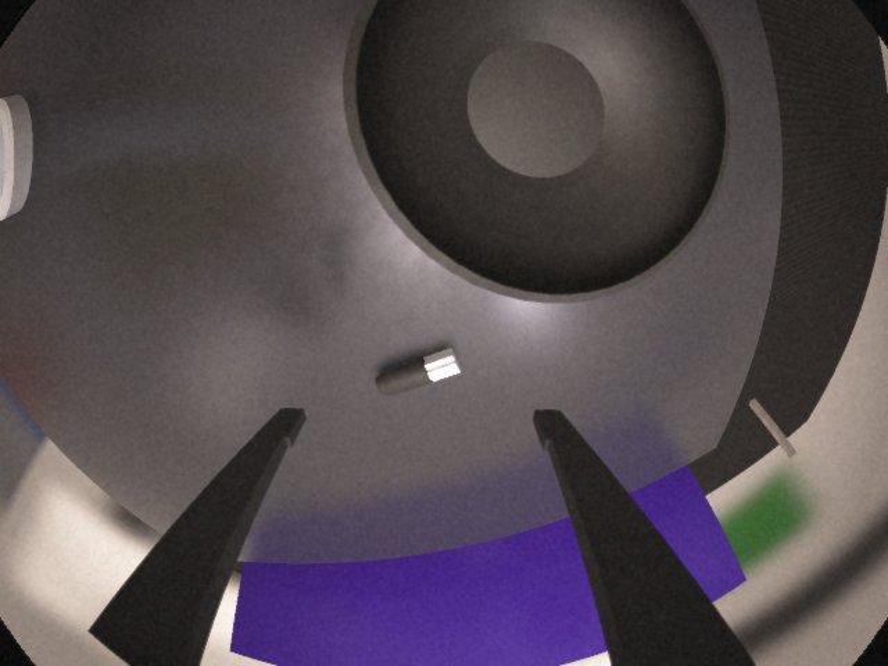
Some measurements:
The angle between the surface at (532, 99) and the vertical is 90 deg.
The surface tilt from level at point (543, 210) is 33 deg.
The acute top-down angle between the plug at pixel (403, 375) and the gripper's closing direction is 21 deg.
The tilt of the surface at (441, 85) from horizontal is 31 deg.
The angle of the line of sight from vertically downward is 34 deg.
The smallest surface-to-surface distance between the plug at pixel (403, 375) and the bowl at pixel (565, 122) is 5.7cm.
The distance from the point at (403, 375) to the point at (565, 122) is 13.8cm.
